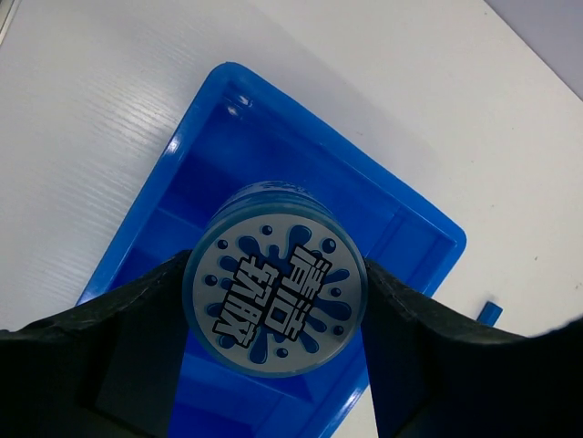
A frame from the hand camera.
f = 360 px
Operator: Length of the straight line joining the point at (x=278, y=414) and the point at (x=196, y=182)? [millimetres] A rough figure will do.
Robot: 206
Operator: Distance between the point at (x=341, y=192) and the point at (x=474, y=238) please
[millimetres] A rough figure will do.
Robot: 155
Operator: Which of the two, the point at (x=93, y=249) or the point at (x=384, y=172), is further from the camera?
Robot: point at (x=93, y=249)
Operator: Nearer to camera: the point at (x=278, y=414), or the point at (x=412, y=360)?
Robot: point at (x=412, y=360)
Operator: Are the camera and the point at (x=196, y=182) more than 480 millimetres apart? (Y/N)
Robot: N
Operator: Compared with the point at (x=474, y=238), is the point at (x=341, y=192) farther from the camera? (Y/N)
Robot: N
Operator: Between the point at (x=412, y=360) and the point at (x=93, y=249), what's the distance? [millimetres] A rough figure will do.
Robot: 254
